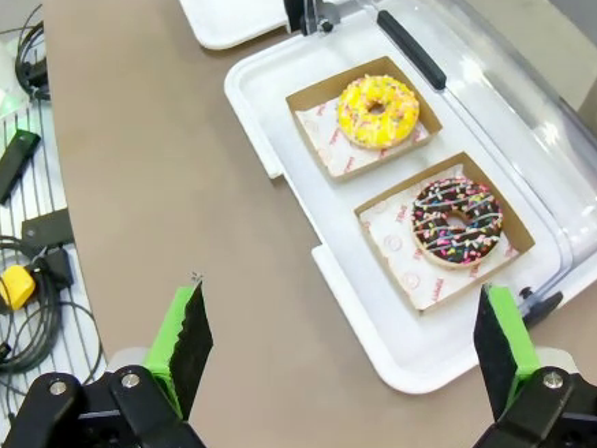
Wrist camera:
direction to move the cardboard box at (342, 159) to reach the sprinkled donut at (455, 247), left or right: right
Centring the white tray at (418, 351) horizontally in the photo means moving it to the left.
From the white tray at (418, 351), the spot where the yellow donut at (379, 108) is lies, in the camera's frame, 2.6 cm left, 24.3 cm up and 12.3 cm forward.
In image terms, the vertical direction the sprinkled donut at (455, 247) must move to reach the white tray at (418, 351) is down.
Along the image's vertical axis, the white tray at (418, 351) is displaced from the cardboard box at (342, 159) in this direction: down.
